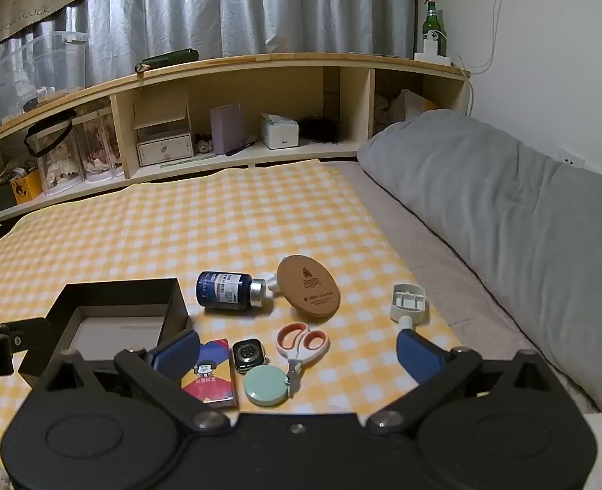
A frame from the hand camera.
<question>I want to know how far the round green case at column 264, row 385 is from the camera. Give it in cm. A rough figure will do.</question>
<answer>~30 cm</answer>
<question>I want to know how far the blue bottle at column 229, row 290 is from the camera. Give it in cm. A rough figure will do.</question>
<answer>~39 cm</answer>
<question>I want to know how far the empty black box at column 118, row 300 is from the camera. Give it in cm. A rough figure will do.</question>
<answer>~38 cm</answer>
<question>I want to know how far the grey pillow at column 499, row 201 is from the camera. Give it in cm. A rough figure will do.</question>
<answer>~46 cm</answer>
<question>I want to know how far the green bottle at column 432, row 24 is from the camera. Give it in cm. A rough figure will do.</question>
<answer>~77 cm</answer>
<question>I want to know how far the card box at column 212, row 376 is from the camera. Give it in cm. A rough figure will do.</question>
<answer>~31 cm</answer>
